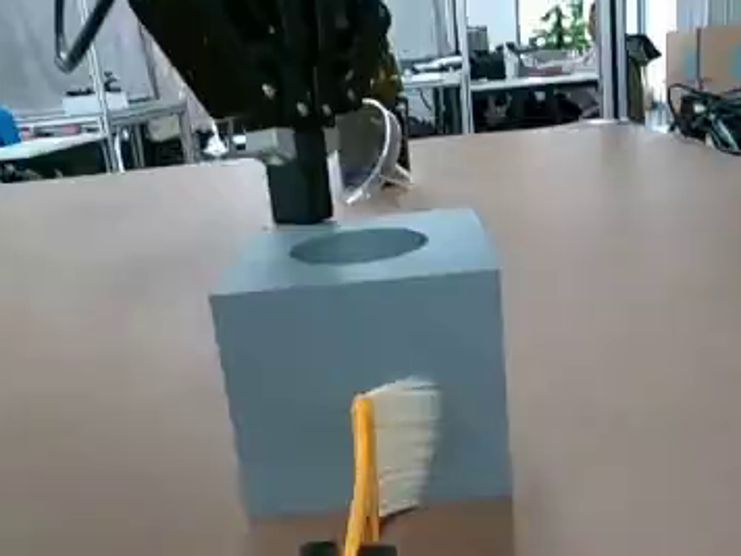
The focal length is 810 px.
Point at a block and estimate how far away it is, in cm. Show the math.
Location: (327, 311)
Endpoints: (224, 376), (501, 350)
Size in pixels = √((501 - 224)² + (376 - 350)²) = 278 px
Real size ≈ 8.7 cm
Depth = focal length × real size / size in pixels = 810 × 8.7 / 278 = 25.3 cm
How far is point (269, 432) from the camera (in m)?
0.260
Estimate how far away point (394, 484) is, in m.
0.261
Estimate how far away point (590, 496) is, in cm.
26.7
